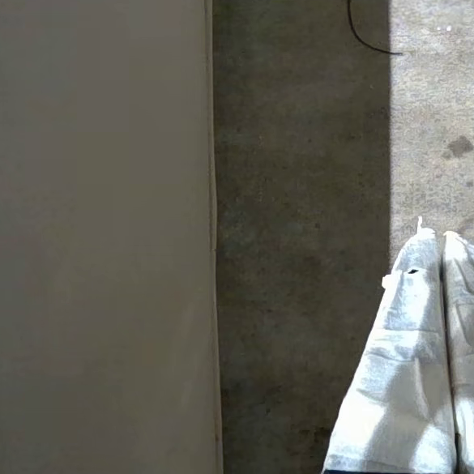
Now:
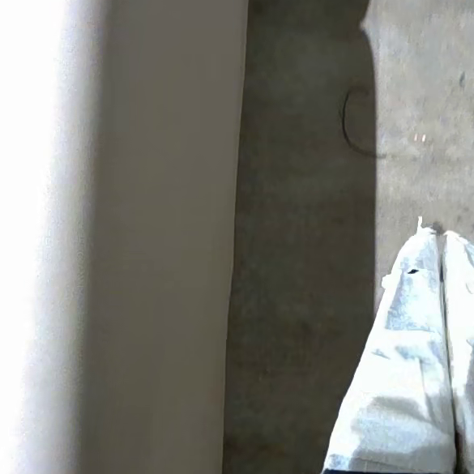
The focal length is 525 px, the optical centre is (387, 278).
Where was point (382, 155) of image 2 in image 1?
[397, 50]
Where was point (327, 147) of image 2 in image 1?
[330, 43]
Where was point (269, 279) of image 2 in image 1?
[269, 208]
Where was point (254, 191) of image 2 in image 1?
[244, 102]
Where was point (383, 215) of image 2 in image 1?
[400, 128]
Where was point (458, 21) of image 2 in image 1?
out of view
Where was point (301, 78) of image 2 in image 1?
out of view
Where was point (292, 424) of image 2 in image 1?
[303, 366]
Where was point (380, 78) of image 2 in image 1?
out of view
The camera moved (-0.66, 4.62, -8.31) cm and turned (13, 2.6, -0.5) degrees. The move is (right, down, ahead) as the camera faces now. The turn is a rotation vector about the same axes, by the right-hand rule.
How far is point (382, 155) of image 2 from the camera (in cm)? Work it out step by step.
Match in image 1: (397, 50)
Lens distortion: small
Without the rotation = (397, 50) rotated by (-13, -2.6, 0.5) degrees = (375, 181)
Shift in y = 181 - 155 = 26 px
Pixels from centre = 181 - 278 = -97 px
Depth = (focal length * move down - pixels from centre * move ahead) / shift = (525 * 4.62 - (-97) * (-8.31)) / 26 = (2425.5 - 806.07) / 26 = 1619.43 / 26 = 62.3 cm
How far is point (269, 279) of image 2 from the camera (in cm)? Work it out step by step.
Match in image 1: (269, 208)
Lens distortion: small
Without the rotation = (269, 208) rotated by (-13, -2.6, 0.5) degrees = (244, 326)
Shift in y = 326 - 279 = 47 px
Pixels from centre = 326 - 278 = 48 px
Depth = (focal length * move down - pixels from centre * move ahead) / shift = (525 * 4.62 - 48 * (-8.31)) / 47 = (2425.5 - (-398.88)) / 47 = 2824.38 / 47 = 60.1 cm
